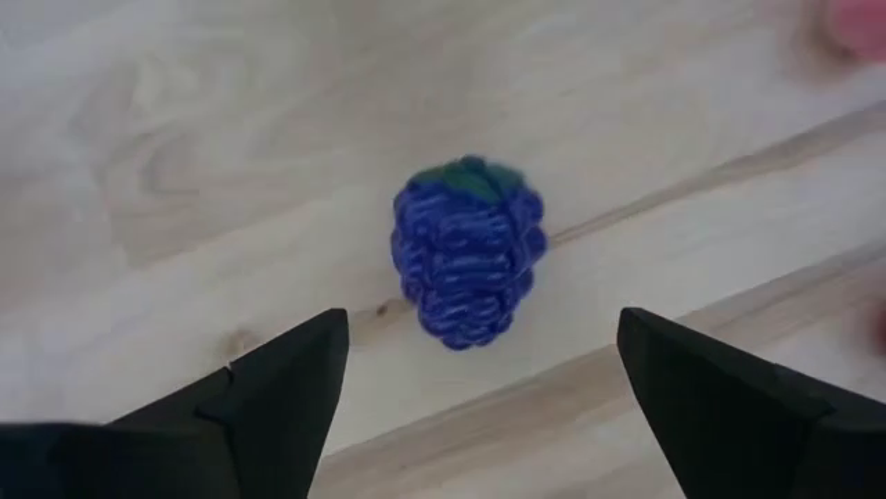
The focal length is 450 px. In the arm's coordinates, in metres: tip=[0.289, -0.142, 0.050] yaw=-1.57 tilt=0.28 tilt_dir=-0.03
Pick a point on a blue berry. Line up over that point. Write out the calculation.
Blue berry: at (469, 250)
Where the gripper would land: (480, 311)
Offset right in the image ≈ -0.004 m
Offset up in the image ≈ 0.018 m
Image right, in the arm's axes = (cos(yaw), sin(yaw)) = (cos(-1.57), sin(-1.57)) = (0.001, -1.000)
Image up, in the arm's axes = (-sin(yaw), cos(yaw)) = (1.000, 0.001)
Move = offset right × image right + offset up × image up = -0.004 × (0.001, -1.000) + 0.018 × (1.000, 0.001) = (0.018, 0.004) m
Target = tip + move = (0.289, -0.142) + (0.018, 0.004) = (0.307, -0.138) m
Distance to move = √(0.018² + 0.004²) = 0.018 m
Already lined up (within 0.02 m)? 0.018 < 0.02, so yes
